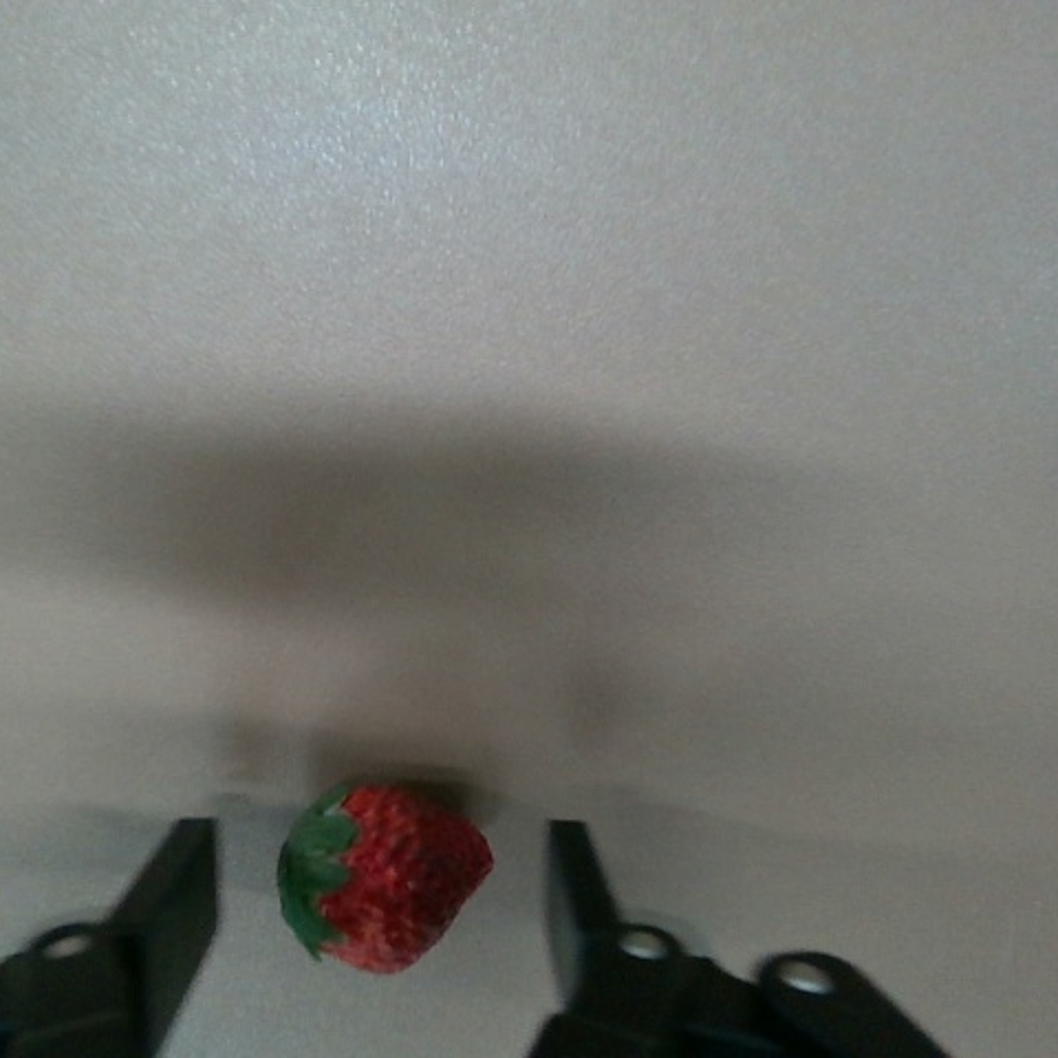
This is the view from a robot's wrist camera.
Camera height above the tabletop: 0.143 meters.
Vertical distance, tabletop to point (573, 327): 0.000 meters.
